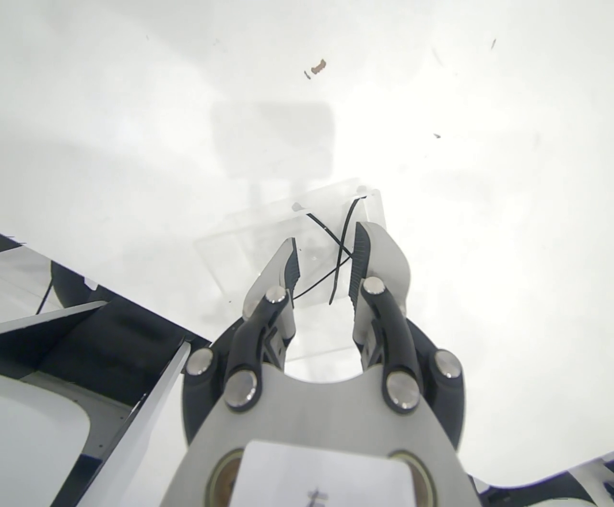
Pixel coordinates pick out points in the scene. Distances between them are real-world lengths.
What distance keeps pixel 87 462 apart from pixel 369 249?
1.000 ft

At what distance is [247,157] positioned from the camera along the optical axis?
127 mm

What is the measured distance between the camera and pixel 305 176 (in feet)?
0.43

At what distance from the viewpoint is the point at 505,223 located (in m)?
0.15

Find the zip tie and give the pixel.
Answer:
(342,245)

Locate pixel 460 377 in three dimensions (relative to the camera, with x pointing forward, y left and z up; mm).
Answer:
(63, -40, -42)

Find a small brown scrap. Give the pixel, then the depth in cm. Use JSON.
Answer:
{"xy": [318, 67], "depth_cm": 11.2}

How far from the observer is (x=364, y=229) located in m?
0.11

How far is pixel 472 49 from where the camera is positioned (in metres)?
0.11

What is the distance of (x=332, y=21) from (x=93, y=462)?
37.4 centimetres

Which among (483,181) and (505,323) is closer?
(483,181)

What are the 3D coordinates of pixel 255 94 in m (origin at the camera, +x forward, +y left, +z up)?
(0.115, 0.038, 0.077)

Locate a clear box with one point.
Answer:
(250, 230)

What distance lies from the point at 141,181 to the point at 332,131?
0.12 m

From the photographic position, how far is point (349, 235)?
0.14 m

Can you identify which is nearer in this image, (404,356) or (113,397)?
(404,356)

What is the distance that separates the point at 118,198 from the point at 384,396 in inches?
6.97

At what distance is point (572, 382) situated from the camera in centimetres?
20.8

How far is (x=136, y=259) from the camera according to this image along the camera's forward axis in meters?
0.15

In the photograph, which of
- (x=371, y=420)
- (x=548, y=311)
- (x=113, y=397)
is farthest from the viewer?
(x=113, y=397)
